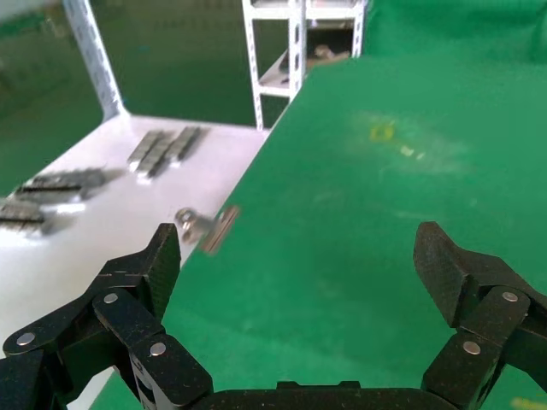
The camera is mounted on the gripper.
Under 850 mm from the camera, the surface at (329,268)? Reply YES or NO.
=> YES.
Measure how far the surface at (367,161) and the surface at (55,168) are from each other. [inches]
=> 24 in.
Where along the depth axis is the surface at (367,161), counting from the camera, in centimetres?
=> 51 cm.
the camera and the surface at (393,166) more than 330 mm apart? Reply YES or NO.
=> YES.
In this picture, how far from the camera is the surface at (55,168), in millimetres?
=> 724 mm.
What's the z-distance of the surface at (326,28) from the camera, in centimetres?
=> 187 cm.
